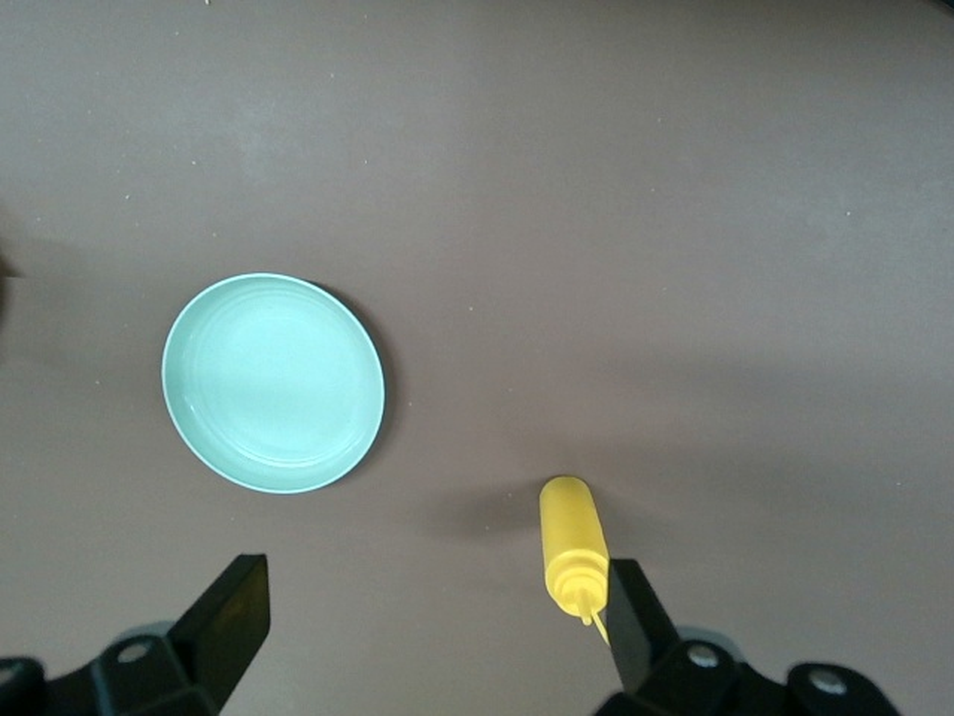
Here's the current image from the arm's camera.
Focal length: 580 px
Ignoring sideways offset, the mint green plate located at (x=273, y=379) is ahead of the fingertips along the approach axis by 35.9 cm.
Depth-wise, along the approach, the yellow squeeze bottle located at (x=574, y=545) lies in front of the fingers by 19.9 cm.
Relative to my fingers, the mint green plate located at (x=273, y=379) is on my left.
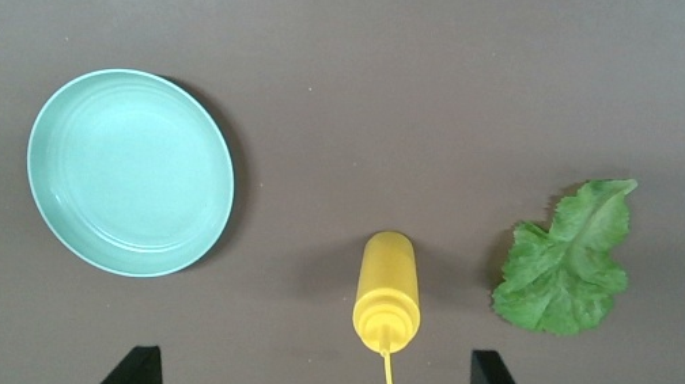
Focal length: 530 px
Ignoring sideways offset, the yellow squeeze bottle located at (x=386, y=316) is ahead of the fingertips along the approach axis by 15.0 cm.
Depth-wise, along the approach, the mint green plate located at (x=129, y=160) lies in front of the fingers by 34.5 cm.
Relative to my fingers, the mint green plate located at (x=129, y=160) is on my left.
